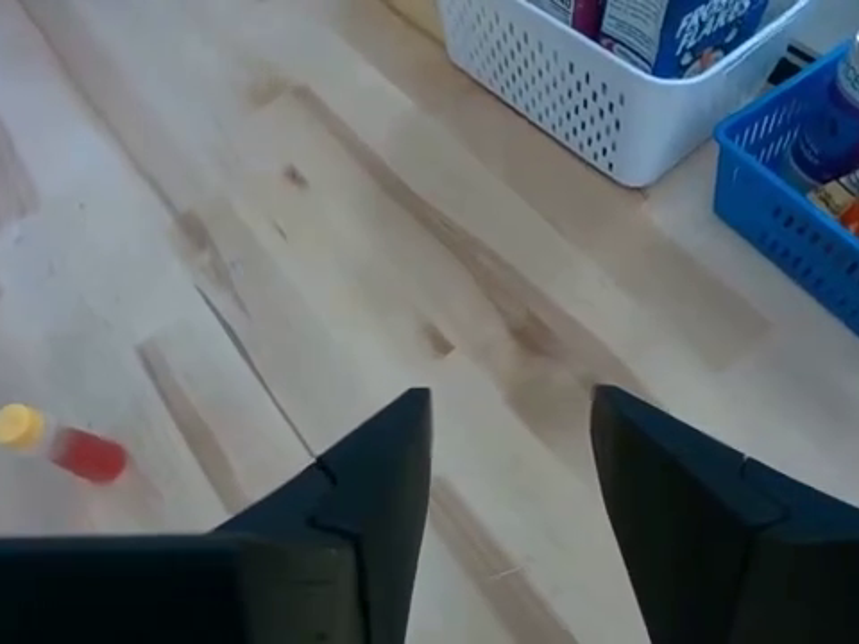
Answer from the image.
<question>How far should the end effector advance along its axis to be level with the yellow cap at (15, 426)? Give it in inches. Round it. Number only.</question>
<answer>4</answer>
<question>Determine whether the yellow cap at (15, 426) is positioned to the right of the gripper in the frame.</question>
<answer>no</answer>
